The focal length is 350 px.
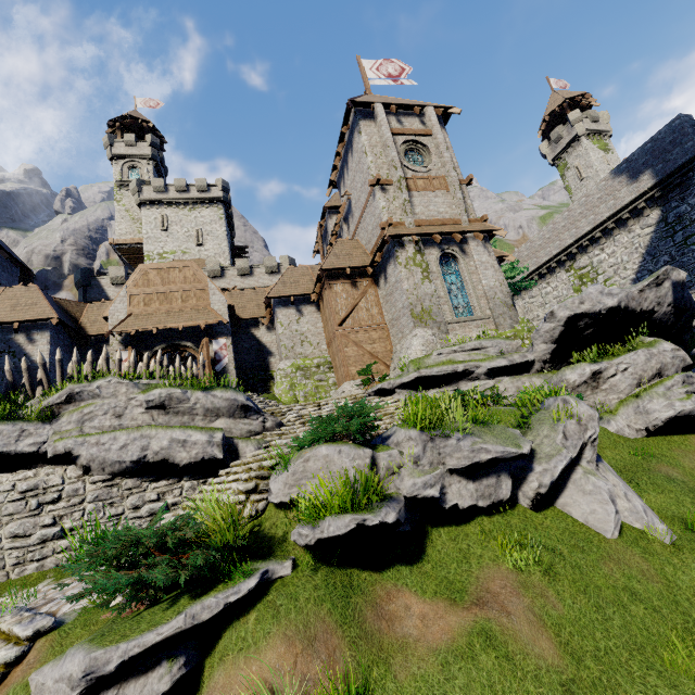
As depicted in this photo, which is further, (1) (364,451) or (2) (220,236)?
(2) (220,236)

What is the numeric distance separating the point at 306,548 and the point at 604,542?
5.66 m

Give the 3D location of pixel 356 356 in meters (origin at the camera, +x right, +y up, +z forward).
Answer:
(0.51, -0.51, 19.02)

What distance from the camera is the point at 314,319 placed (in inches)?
882

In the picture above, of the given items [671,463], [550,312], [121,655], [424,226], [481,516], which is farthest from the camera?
[424,226]

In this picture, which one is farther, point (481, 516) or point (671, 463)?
point (671, 463)

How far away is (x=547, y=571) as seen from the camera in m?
6.09

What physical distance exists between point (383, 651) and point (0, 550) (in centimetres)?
1030

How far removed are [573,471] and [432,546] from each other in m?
3.59

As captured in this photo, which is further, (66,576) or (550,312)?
(550,312)

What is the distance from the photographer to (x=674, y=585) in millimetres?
5996

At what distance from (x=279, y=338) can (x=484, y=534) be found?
1680 centimetres

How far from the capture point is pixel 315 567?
19.4ft

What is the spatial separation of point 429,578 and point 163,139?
65858mm

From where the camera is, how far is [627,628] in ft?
17.5

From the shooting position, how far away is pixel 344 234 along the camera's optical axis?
82.4 ft

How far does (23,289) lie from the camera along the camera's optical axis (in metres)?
20.4

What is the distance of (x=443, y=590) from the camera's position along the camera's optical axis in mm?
5930

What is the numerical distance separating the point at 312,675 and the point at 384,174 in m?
20.9

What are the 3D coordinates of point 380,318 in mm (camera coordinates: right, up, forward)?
(1912, 1661, 20062)

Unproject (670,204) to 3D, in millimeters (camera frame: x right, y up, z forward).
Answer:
(18724, 8277, 20141)

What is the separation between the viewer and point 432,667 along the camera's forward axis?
4848mm

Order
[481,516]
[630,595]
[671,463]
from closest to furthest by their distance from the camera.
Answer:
[630,595], [481,516], [671,463]
